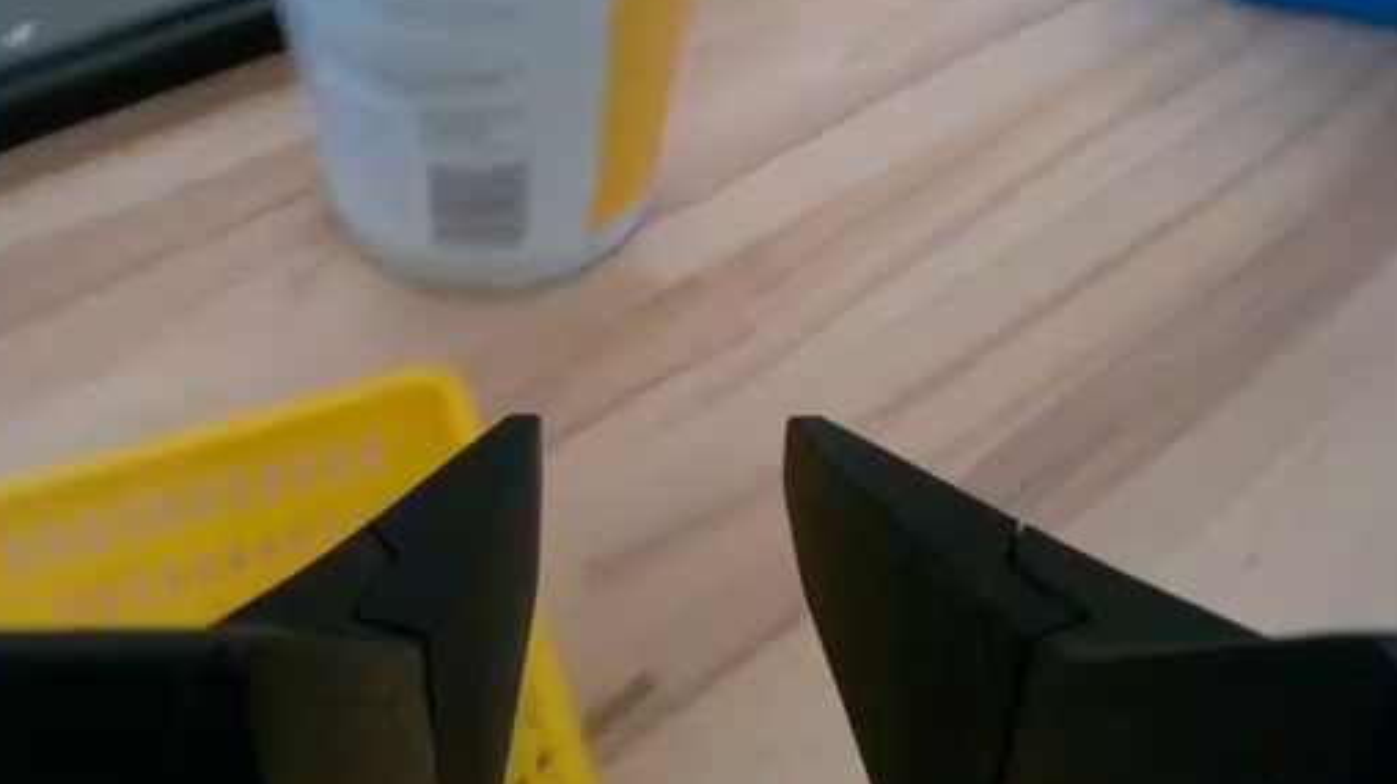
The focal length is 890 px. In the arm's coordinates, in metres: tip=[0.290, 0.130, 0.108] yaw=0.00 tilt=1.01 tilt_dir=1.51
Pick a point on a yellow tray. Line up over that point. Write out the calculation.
Yellow tray: at (144, 537)
Spot straight below the gripper: (586, 704)
Offset right in the image ≈ -0.094 m
Offset up in the image ≈ 0.022 m
Image right, in the arm's axes = (cos(yaw), sin(yaw)) = (cos(0.00), sin(0.00)) = (1.000, 0.000)
Image up, in the arm's axes = (-sin(yaw), cos(yaw)) = (0.000, 1.000)
Move = offset right × image right + offset up × image up = -0.094 × (1.000, 0.000) + 0.022 × (0.000, 1.000) = (-0.094, 0.022) m
Goal = tip + move = (0.290, 0.130) + (-0.094, 0.022) = (0.196, 0.152) m
Length of the move = √((-0.094)² + 0.022²) = 0.097 m
Already lined up (within 0.02 m)? 0.097 ≥ 0.02, so no
